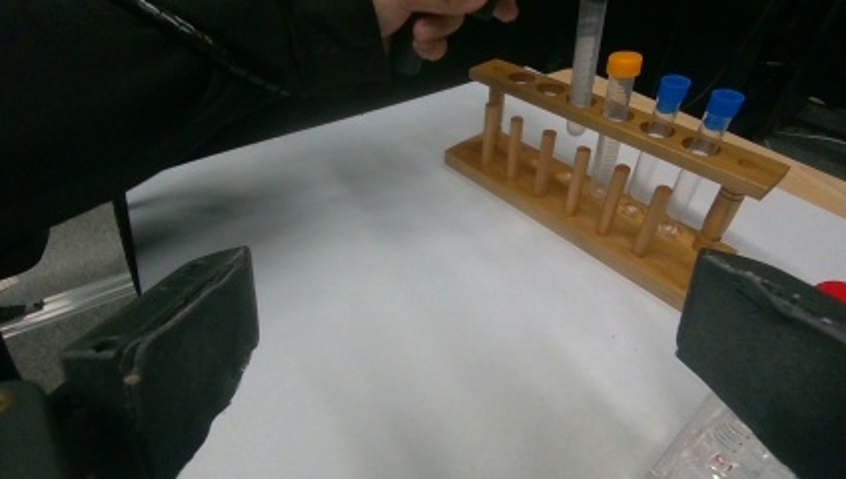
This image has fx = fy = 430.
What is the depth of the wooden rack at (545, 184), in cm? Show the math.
Real size ≈ 23.0 cm
Opposite edges: (468, 140), (723, 232)
Size in the image = √((723 − 468)² + (232 − 140)²) = 271 px
Distance from the camera = focal length × real size ÷ size in the image = 430 × 23.0 ÷ 271 = 36.5 cm
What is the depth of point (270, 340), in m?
0.281
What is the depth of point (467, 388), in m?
0.251
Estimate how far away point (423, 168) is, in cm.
42.0
